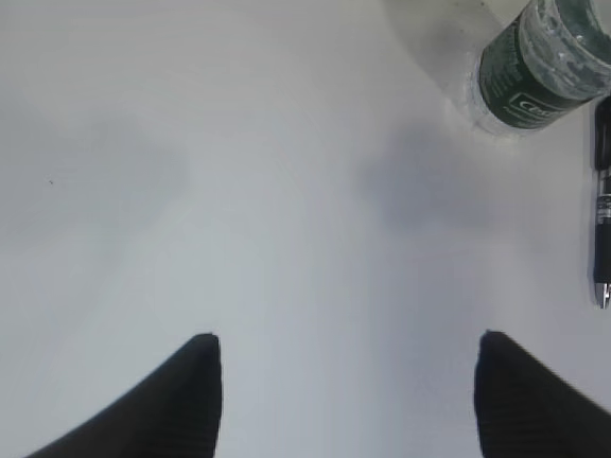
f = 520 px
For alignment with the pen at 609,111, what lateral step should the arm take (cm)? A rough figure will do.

That's 17 cm right.

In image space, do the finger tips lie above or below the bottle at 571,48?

In the shot, the finger tips are below the bottle at 571,48.

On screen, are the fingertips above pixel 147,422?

Yes.

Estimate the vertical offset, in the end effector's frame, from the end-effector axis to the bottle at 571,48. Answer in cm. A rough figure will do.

Move 7 cm up.

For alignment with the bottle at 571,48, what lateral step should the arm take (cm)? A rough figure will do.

That's 10 cm right.

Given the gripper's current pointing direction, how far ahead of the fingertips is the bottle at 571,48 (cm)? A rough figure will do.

I'd say 15 cm.

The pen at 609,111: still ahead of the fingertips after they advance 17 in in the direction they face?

no

